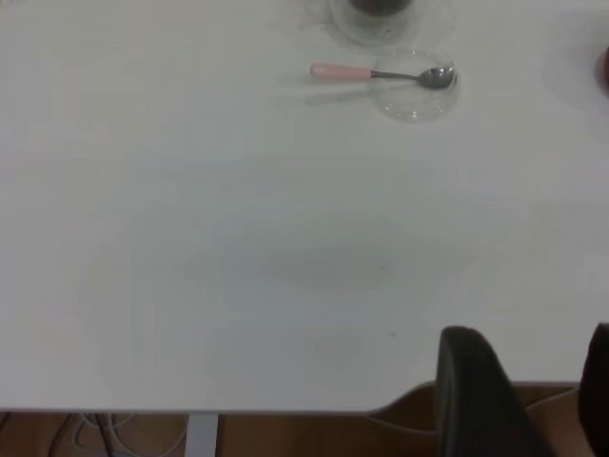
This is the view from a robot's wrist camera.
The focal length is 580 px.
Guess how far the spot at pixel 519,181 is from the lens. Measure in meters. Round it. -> ~0.53 m
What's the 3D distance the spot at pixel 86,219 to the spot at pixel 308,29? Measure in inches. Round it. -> ~12 in
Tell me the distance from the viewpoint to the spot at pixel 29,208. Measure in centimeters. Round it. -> ~52 cm
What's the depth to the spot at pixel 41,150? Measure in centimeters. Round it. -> ~55 cm
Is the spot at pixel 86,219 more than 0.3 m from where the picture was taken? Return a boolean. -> true
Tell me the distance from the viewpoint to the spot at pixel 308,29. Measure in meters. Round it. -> ~0.61 m
